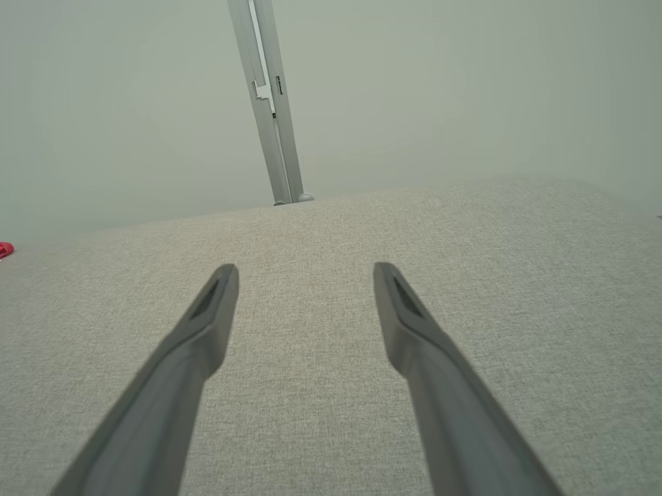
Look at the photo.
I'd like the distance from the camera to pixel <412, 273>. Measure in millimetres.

Approx. 315 millimetres.

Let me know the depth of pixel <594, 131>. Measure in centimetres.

Approx. 77.2 centimetres.

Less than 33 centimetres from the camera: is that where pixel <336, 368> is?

Yes.

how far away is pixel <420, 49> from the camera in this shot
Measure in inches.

Approx. 26.4 inches.

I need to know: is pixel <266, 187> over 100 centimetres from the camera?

No.

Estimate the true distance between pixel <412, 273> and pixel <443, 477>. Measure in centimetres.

Approx. 25.7 centimetres.

